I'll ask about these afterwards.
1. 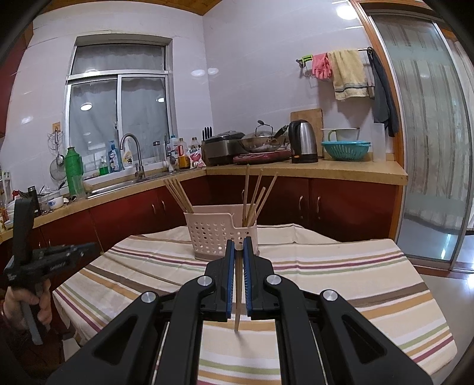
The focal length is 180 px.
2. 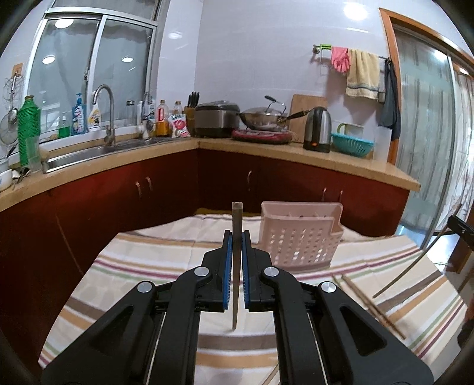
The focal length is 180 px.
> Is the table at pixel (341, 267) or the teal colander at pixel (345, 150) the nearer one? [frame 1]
I'd say the table.
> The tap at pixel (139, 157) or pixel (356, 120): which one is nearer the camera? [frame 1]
Pixel (356, 120) is closer to the camera.
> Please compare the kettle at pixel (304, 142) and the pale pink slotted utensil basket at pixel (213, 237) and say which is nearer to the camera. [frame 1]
The pale pink slotted utensil basket, I think.
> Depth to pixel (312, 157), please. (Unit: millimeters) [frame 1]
About 866 mm.
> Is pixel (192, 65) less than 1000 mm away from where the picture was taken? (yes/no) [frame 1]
no
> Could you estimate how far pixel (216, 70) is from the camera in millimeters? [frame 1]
The camera is 1620 mm from pixel (216, 70).
